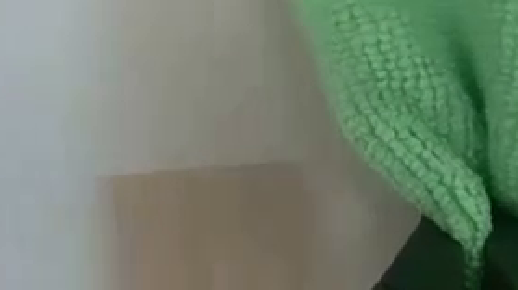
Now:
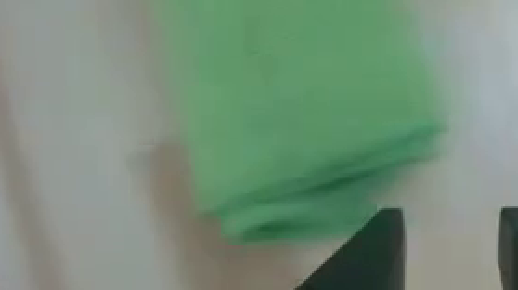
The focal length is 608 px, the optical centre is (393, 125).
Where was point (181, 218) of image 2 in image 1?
[130, 254]
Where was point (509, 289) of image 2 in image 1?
on the gripper
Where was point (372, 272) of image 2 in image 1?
on the gripper
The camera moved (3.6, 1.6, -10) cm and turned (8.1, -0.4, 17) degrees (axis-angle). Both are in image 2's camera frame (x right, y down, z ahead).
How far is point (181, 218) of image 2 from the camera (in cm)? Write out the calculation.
In image 1: (130, 254)
Lens distortion: small
With the camera's turn undone = (130, 254) rotated by (-8.1, 0.4, -17) degrees = (186, 421)
Parallax in y = 421 - 218 = 203 px
Pixels from centre = 421 - 125 = 296 px
Depth = (focal length * move down - pixels from centre * move ahead) / parallax = (608 * 1.6 - 296 * (-10)) / 203 = (972.8 - (-2960)) / 203 = 3932.8 / 203 = 19.4 cm
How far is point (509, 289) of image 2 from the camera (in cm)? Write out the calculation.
In image 1: it moves with the camera, so can't triangulate
Depth by eye ≈ 9.8 cm
